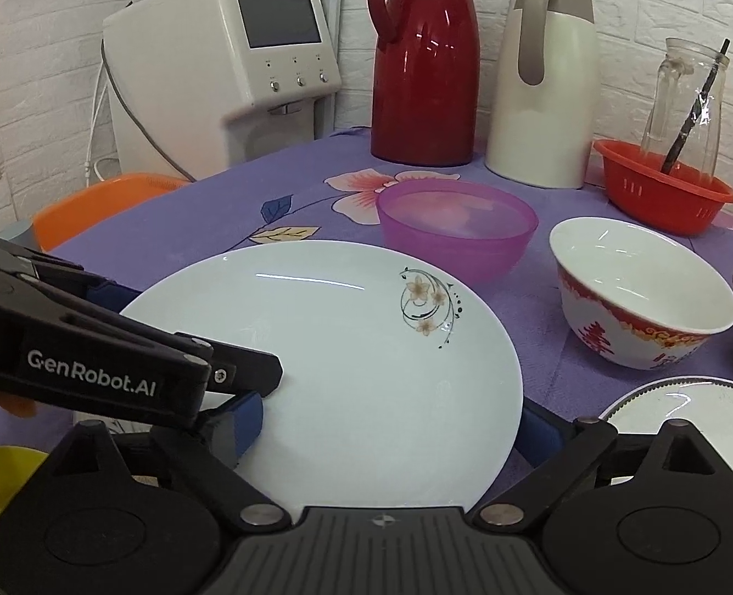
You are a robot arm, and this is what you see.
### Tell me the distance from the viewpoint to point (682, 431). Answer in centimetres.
7.0 centimetres

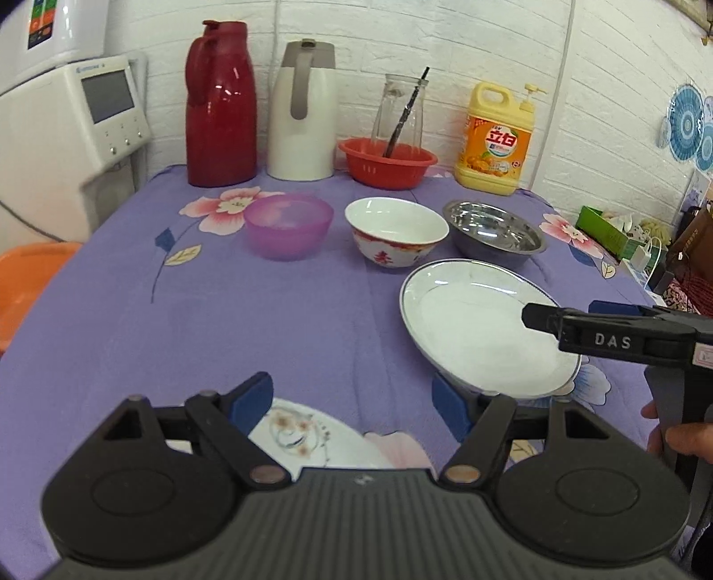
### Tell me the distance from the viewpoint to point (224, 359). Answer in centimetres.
23.7 centimetres

